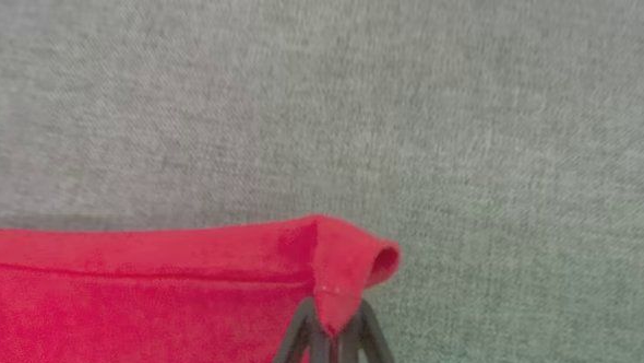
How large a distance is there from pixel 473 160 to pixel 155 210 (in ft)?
0.256

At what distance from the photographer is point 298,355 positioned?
8.5 centimetres

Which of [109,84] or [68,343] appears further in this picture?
[109,84]

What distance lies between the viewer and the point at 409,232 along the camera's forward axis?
0.419ft

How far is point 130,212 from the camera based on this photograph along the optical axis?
0.130 m

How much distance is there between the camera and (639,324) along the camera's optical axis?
0.121 m

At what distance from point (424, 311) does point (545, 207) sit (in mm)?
39

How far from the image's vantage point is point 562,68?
0.461 feet

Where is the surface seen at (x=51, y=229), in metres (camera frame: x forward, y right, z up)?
(0.128, -0.065, -0.012)

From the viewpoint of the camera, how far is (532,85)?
139 mm

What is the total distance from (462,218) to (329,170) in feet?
0.112

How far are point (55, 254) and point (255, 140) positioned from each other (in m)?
0.053

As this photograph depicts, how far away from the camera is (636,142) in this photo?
0.134m

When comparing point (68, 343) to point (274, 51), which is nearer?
point (68, 343)

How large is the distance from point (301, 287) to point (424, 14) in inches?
3.15

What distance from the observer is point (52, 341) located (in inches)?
4.55

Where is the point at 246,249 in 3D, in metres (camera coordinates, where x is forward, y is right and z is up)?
(0.118, -0.017, -0.015)

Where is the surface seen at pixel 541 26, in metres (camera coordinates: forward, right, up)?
(0.144, 0.058, 0.041)

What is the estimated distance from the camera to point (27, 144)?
0.136 metres

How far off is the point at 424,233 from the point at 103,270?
0.074 metres
